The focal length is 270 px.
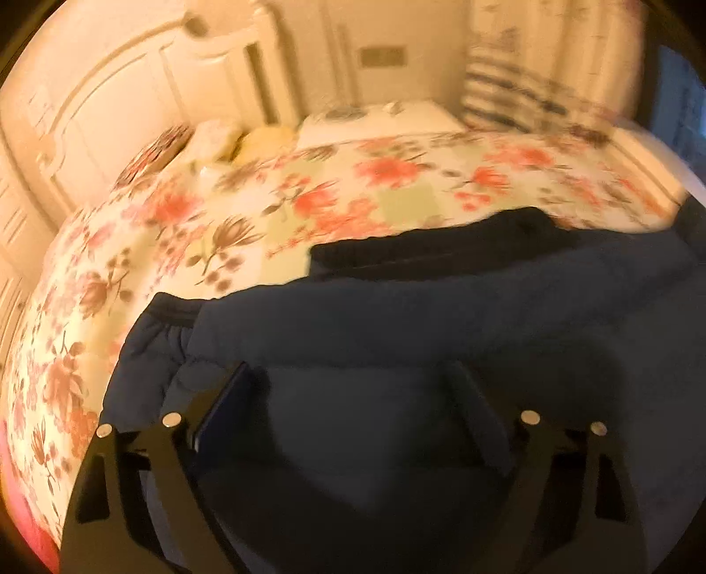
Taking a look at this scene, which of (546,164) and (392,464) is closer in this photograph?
(392,464)

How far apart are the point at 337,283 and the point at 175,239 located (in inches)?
10.34

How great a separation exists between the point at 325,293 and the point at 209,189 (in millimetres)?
321

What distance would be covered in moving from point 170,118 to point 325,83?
64.0 cm

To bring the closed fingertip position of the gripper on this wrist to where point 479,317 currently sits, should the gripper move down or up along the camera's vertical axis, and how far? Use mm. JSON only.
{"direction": "up", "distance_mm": 22}

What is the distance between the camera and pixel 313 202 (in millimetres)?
277

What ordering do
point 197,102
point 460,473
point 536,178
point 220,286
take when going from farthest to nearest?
point 197,102, point 536,178, point 220,286, point 460,473

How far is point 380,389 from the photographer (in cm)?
11.2

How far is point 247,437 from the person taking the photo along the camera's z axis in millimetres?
97

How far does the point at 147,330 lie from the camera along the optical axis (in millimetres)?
149

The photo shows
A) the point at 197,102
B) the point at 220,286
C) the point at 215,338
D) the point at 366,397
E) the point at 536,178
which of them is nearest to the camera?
the point at 366,397

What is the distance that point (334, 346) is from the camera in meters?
0.125

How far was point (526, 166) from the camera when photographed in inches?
11.00

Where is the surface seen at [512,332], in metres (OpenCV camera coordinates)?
(0.078, 0.020, 0.116)

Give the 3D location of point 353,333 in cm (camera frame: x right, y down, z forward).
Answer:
(0.0, 2.0, 12.6)

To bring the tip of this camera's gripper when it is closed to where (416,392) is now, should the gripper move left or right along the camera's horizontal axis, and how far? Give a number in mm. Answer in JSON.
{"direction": "right", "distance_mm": 27}

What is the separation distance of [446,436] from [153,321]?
19.1 cm

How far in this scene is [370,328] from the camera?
12.5 cm

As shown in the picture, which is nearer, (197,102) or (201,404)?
(201,404)

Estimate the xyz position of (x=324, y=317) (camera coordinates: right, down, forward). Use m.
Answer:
(-0.013, 0.013, 0.130)

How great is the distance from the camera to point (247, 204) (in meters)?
0.298

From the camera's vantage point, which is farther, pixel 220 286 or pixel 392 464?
pixel 220 286

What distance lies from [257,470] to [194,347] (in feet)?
0.277

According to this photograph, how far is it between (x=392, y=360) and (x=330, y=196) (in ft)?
0.692

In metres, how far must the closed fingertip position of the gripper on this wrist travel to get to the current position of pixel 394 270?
0.062

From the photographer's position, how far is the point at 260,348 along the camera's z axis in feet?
0.423

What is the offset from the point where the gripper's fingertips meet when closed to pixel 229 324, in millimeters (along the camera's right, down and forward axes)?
(-67, -17, 6)
